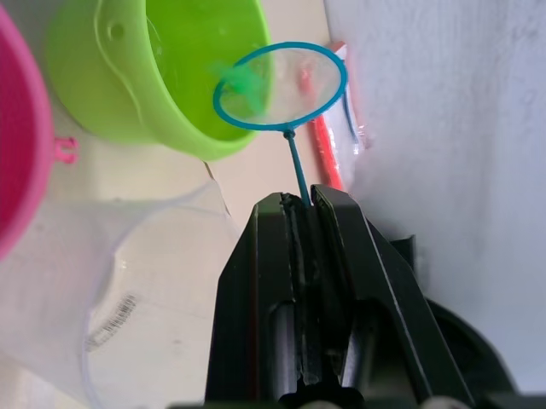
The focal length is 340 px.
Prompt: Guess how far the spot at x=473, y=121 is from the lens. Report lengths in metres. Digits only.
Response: 0.587

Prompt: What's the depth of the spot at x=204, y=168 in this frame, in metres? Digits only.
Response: 0.298

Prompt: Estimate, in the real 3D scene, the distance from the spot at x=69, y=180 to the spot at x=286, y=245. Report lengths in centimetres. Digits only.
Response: 19.5

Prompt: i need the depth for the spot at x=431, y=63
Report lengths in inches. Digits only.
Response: 22.2

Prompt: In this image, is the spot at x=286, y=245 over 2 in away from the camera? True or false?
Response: True.

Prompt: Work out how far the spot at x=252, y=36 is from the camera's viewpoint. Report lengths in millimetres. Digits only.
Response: 218

